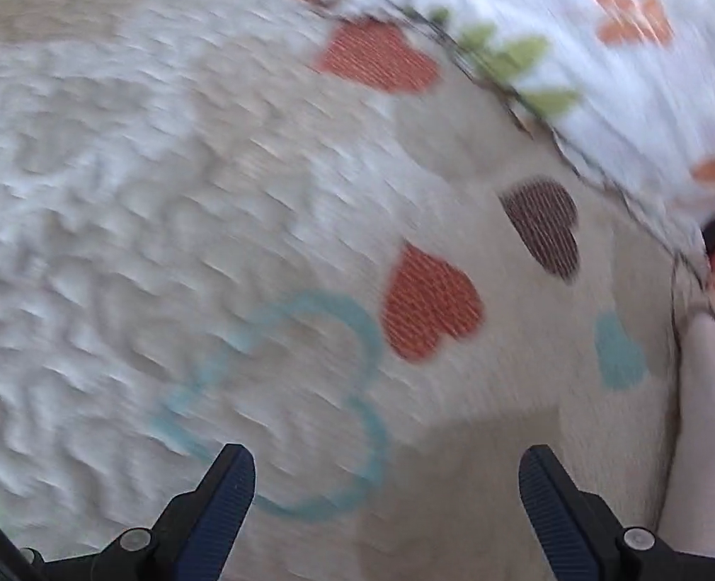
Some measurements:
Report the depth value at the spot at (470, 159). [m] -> ~0.262 meters
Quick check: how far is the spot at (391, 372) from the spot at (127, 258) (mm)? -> ~122 millimeters
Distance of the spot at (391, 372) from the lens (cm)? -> ~18.6 centimeters
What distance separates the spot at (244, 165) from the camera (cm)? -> ~19.7 centimeters
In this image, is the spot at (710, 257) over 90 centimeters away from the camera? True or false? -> False
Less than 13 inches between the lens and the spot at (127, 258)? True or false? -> True
